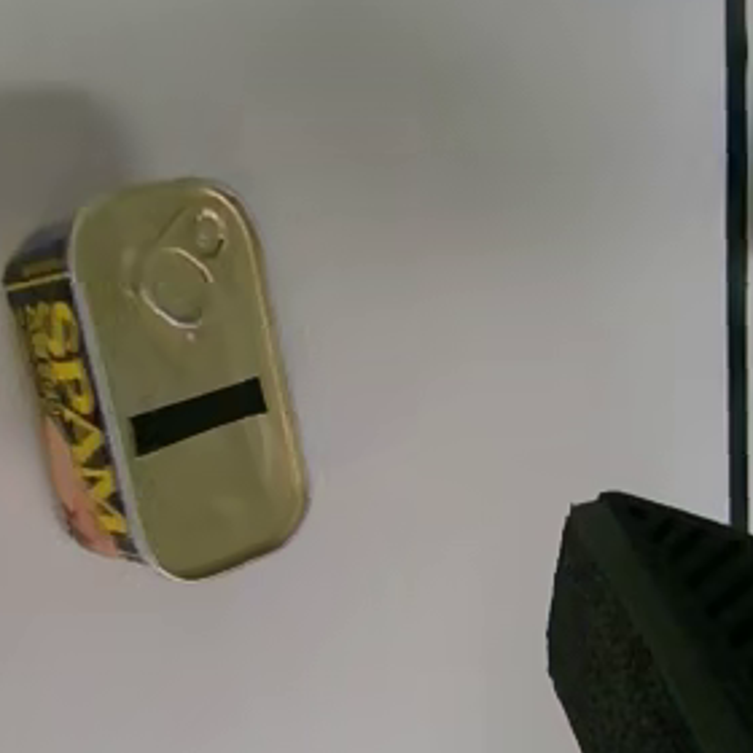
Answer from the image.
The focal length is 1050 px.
(1) Before I do anything, I need to know how wide the gold tin @ (x=189, y=380) is. Measure in centimetres. Answer in JSON.
Solution: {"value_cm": 6.5}
(2) Tell me the distance from the camera to the gold tin @ (x=189, y=380). Measure in centimetres. Answer in JSON.
Solution: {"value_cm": 25.7}
(3) length the gold tin @ (x=189, y=380) please
Measure in centimetres. Answer in JSON.
Solution: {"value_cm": 9.6}
